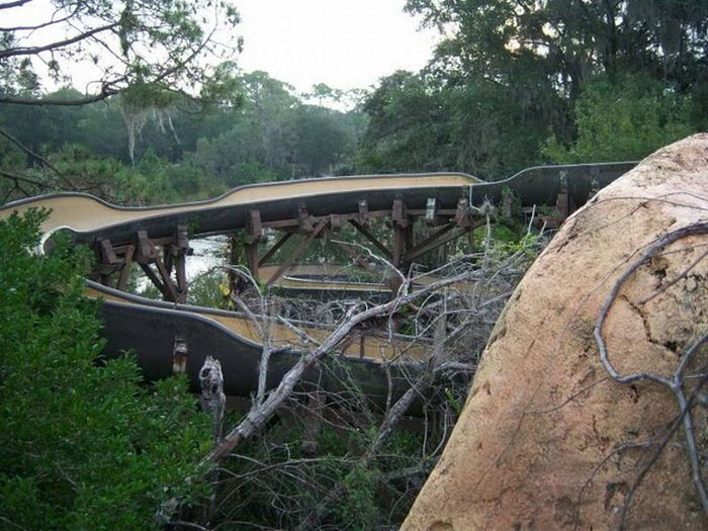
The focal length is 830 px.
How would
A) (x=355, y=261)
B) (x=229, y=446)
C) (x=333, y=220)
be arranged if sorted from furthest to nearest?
(x=333, y=220)
(x=355, y=261)
(x=229, y=446)

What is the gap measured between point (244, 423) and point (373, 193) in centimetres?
913

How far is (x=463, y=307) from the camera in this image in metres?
6.16

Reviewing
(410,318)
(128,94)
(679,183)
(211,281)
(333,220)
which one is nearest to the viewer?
(679,183)

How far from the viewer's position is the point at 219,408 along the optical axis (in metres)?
5.36

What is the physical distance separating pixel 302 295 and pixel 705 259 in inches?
444

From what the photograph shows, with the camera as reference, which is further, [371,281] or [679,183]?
[371,281]

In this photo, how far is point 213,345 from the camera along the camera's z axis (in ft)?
23.3

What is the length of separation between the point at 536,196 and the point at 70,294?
9.92 meters

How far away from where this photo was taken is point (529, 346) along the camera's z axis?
2.69 m

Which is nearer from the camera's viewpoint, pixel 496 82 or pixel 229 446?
pixel 229 446

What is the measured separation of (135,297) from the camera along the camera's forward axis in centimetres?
796

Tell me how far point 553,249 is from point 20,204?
30.4 feet

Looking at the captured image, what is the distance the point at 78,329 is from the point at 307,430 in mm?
2521

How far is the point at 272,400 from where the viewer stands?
5.39m

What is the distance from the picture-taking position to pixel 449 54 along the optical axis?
27.3 m

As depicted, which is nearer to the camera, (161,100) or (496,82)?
(161,100)

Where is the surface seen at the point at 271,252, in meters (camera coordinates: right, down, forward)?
(-1.43, -0.23, 14.42)

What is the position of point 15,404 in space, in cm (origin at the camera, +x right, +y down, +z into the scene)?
(-144, 59, 354)

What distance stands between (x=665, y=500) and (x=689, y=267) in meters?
0.68

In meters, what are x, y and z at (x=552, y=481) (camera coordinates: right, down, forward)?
(0.60, 0.65, 2.50)

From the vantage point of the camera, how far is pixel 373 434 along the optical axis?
18.2ft

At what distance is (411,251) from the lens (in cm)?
1516
